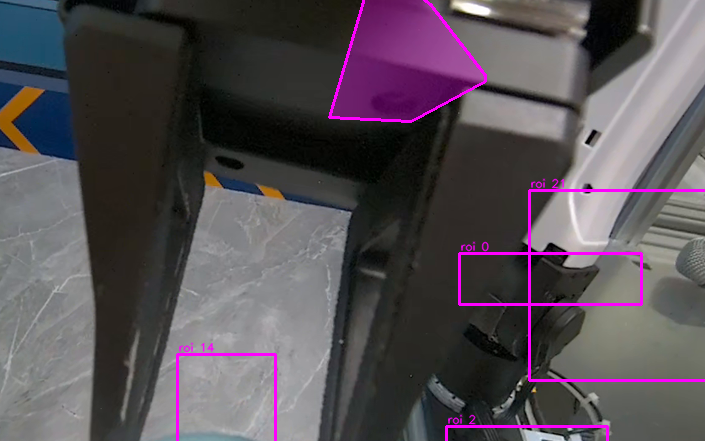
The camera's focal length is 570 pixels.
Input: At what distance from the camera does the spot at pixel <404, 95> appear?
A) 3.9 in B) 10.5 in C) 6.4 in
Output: A) 3.9 in
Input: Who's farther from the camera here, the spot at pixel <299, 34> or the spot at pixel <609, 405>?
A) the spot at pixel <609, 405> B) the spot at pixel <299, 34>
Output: A) the spot at pixel <609, 405>
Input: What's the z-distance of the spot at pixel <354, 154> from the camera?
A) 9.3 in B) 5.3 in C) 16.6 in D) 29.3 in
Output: B) 5.3 in
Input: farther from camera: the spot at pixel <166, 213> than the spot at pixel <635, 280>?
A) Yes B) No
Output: B) No
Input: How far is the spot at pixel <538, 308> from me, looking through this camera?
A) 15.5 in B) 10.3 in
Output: A) 15.5 in
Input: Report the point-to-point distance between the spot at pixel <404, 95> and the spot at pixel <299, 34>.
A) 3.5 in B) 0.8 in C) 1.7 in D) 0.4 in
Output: B) 0.8 in
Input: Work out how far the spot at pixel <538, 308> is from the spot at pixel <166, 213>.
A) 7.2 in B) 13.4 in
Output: B) 13.4 in
